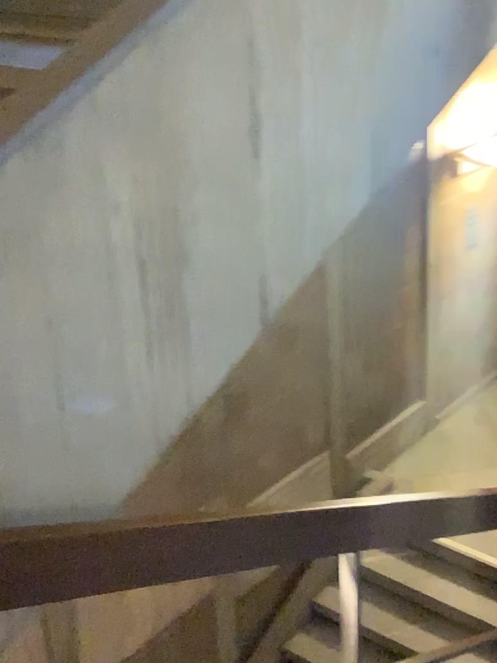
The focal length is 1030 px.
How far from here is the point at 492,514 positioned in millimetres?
2918

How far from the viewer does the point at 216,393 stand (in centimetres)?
228

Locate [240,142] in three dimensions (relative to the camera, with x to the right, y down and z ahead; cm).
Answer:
(-2, -39, 210)

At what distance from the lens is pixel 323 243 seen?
95.7 inches

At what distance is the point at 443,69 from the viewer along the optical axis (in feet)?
8.80

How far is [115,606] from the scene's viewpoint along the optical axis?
84.0 inches

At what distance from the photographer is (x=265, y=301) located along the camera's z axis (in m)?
2.32

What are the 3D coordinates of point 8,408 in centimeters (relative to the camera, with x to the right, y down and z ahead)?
(-41, 13, 179)

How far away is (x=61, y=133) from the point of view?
5.69ft

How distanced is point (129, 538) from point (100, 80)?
0.80 metres

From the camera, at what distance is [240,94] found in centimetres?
206

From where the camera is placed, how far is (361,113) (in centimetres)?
240

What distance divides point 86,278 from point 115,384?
239mm

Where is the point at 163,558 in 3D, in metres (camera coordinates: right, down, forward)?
(-0.15, 0.41, 1.90)
